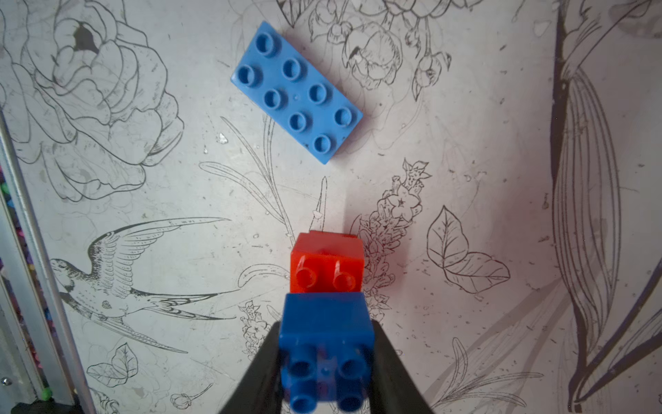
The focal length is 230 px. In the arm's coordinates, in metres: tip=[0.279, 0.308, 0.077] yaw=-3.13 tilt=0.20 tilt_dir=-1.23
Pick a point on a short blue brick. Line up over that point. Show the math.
Short blue brick: at (326, 322)
Going straight down, the gripper lands at: (326, 335)
Gap right in the picture ≈ 0.000 m
Gap up in the picture ≈ 0.015 m
Picture right, in the arm's axes = (cos(yaw), sin(yaw)) = (cos(-3.13), sin(-3.13)) = (-1.000, -0.012)
Picture up, in the arm's axes = (-sin(yaw), cos(yaw)) = (0.012, -1.000)
Move = gap right * picture right + gap up * picture up = 0.000 * (-1.000, -0.012) + 0.015 * (0.012, -1.000) = (0.000, -0.015) m
Target = tip + move = (0.279, 0.308) + (0.000, -0.015) = (0.279, 0.293) m
Length of the move = sqrt(0.000^2 + (-0.015)^2) = 0.015 m
Lined up already (within 0.02 m)? 0.015 < 0.02, so yes
